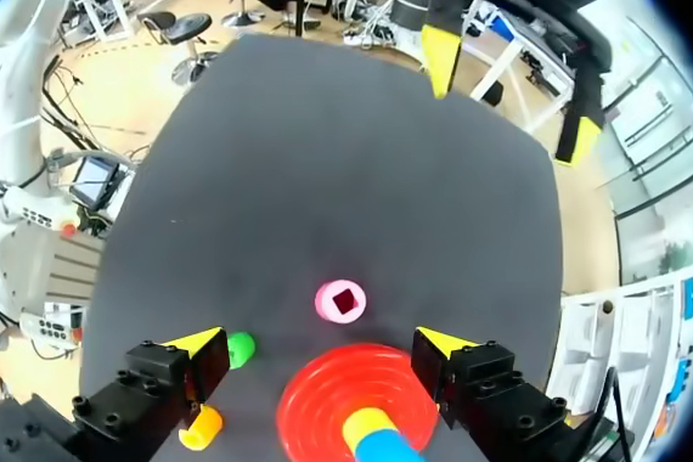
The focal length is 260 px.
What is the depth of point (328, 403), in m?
0.205
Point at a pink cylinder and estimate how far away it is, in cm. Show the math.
Position in the image: (339, 299)
Opposite edges: (340, 280), (340, 322)
Size in the image = 322 - 280 = 42 px
Real size: about 3.4 cm
Depth = focal length * real size / size in the image = 260 * 3.4 / 42 = 21.0 cm
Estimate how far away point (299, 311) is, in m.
0.244
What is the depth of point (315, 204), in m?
0.272
